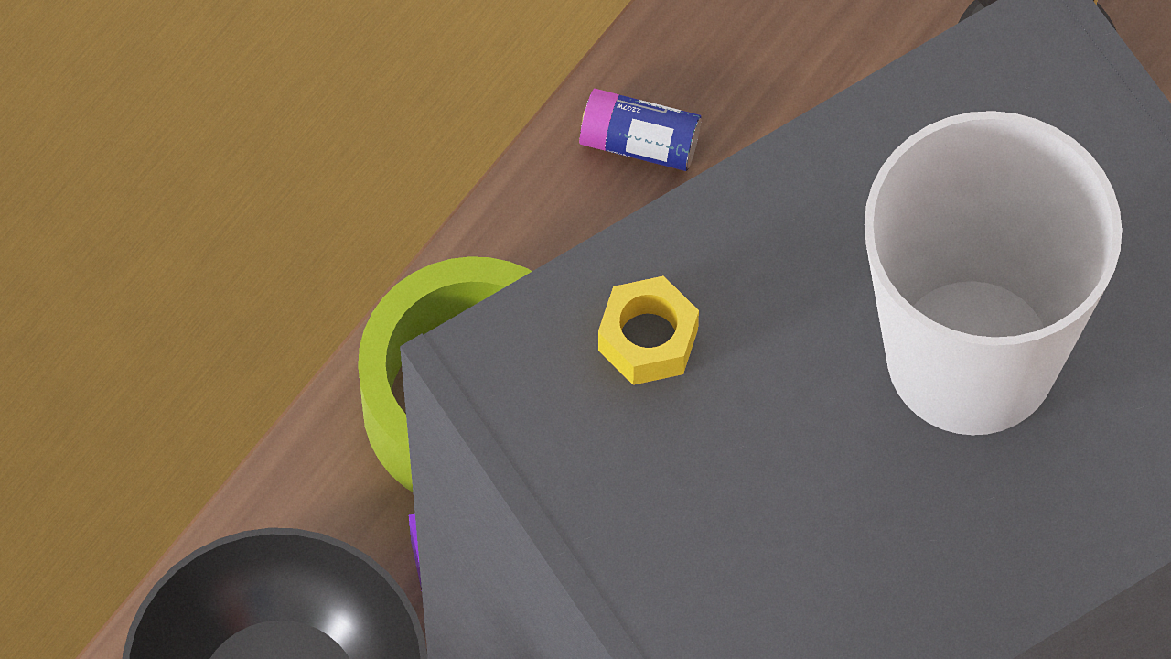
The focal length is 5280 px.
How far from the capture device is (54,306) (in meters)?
3.24

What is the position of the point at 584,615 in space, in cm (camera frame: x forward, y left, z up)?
(186.1, 0.0, -10.1)

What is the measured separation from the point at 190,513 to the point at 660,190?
87.1cm

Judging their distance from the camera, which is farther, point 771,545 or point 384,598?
point 384,598

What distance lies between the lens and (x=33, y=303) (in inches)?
127.43

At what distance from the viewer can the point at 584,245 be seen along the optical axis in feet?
6.29

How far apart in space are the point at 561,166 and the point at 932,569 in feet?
1.81

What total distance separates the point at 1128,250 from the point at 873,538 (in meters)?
0.15

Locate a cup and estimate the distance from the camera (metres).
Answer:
(987, 264), 1.897 metres

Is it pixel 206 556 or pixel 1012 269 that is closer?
pixel 1012 269

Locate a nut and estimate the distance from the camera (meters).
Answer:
[648, 302], 1.898 meters

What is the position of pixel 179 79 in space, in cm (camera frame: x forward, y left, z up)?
(329.7, 25.3, 15.6)

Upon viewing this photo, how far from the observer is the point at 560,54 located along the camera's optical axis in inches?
130.05

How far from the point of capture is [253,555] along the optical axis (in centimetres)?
227.5

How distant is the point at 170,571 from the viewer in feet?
7.42

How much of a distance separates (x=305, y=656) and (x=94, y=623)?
2.921ft

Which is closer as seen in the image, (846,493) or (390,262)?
(846,493)

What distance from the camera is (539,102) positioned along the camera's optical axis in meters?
3.29

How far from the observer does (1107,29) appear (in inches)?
76.84
